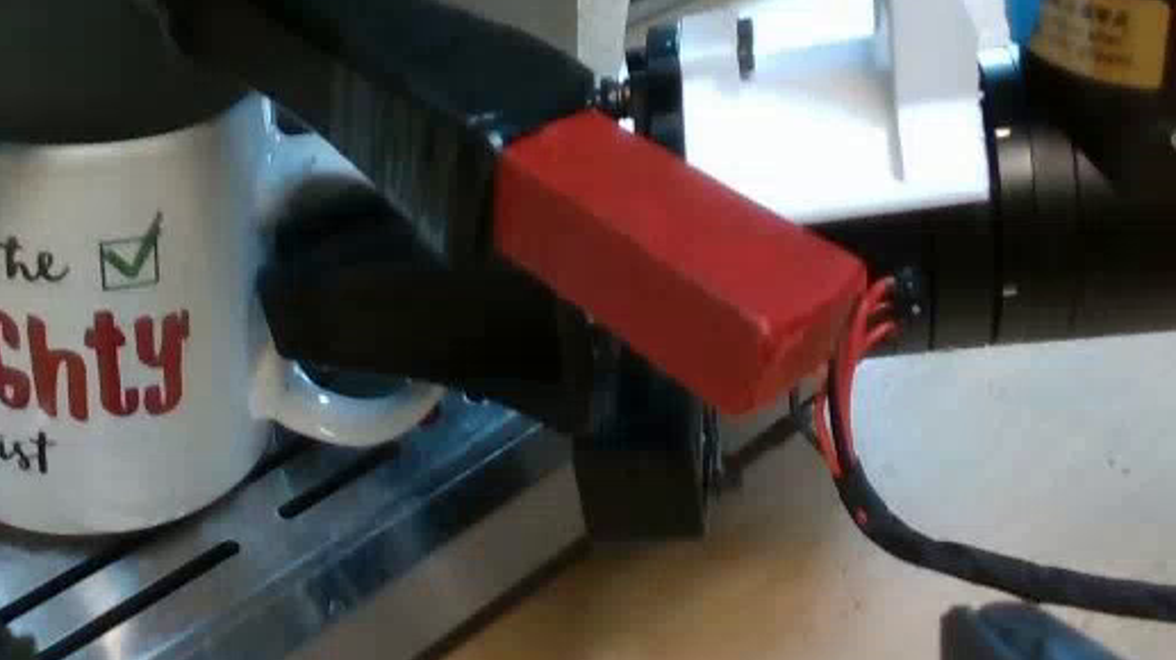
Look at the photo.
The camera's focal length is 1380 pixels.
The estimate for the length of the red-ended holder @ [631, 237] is 5cm.
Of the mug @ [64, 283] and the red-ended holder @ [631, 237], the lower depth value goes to the red-ended holder.
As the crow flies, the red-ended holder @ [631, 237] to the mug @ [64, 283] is 14cm.
